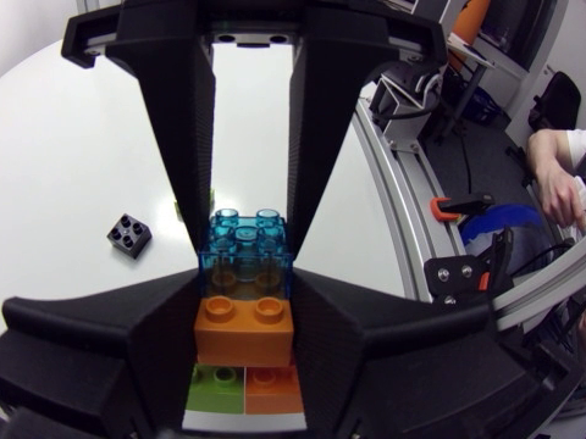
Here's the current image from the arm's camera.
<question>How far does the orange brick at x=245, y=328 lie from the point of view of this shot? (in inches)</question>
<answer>3 in.</answer>
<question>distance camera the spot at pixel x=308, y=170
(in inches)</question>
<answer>3 in.</answer>
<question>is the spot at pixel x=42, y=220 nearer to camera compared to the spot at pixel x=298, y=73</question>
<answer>No.</answer>
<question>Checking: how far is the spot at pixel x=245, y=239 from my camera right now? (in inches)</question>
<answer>4 in.</answer>
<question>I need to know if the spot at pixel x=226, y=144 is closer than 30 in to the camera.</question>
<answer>Yes.</answer>
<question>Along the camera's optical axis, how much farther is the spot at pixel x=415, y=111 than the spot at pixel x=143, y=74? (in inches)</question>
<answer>9 in.</answer>
